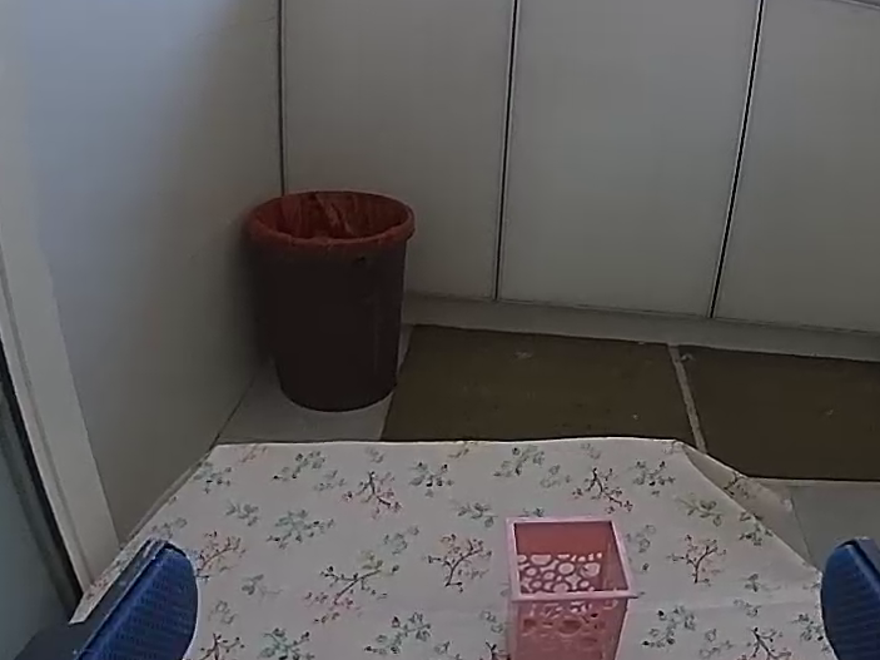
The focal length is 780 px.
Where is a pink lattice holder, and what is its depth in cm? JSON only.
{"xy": [565, 565], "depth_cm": 52.6}
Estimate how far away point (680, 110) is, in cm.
124.6
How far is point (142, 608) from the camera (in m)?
0.093
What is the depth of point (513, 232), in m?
1.369
